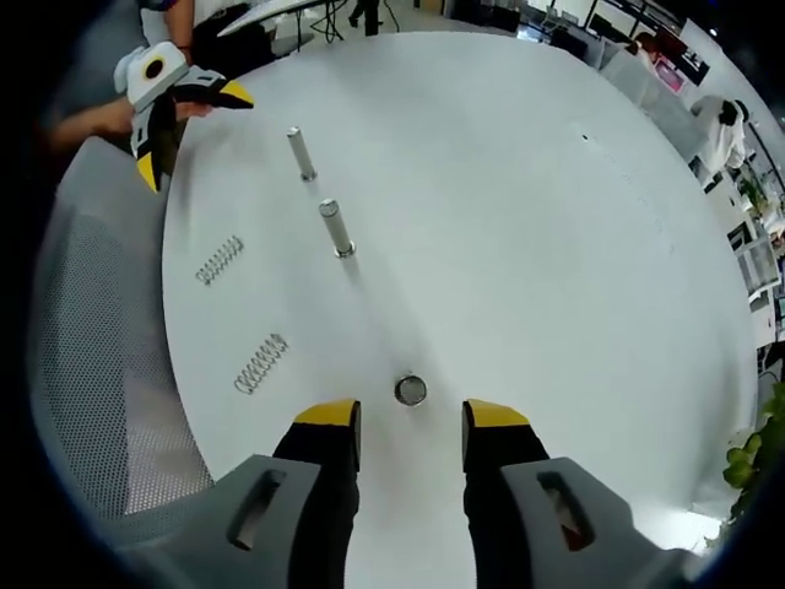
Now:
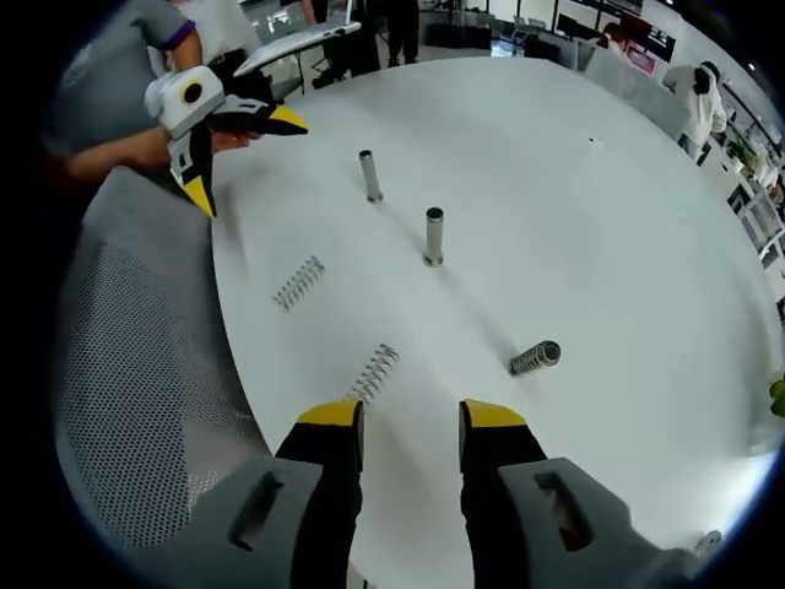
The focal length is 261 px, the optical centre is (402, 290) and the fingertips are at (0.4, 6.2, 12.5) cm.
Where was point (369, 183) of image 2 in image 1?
[301, 161]
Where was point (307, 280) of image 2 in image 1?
[227, 258]
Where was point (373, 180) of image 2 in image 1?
[304, 158]
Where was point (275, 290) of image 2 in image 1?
[200, 265]
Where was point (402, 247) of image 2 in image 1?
[320, 233]
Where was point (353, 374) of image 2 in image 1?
[246, 359]
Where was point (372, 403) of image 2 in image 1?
[259, 391]
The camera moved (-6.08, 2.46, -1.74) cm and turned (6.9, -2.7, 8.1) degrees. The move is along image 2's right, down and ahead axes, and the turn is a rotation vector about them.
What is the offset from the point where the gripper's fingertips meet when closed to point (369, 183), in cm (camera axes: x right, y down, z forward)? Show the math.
In image 1: (301, 161)
Lens distortion: too large to triangulate
Estimated depth ≈ 23.1 cm
Right of the camera ≈ -3.1 cm
Down from the camera ≈ -10.1 cm
Offset = (right, down, depth) − fingertips = (-3.1, -10.1, 23.1) − (0.4, 6.2, 12.5) = (-3.5, -16.3, 10.6) cm
Would the fingertips close on that exact spot? no
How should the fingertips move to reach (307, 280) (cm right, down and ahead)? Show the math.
In image 1: (227, 258)
Lens distortion: too large to triangulate
Estimated depth ≈ 21.4 cm
Right of the camera ≈ -8.2 cm
Down from the camera ≈ -0.9 cm
Offset = (right, down, depth) − fingertips = (-8.2, -0.9, 21.4) − (0.4, 6.2, 12.5) = (-8.6, -7.1, 8.9) cm
Would the fingertips close on that exact spot? no
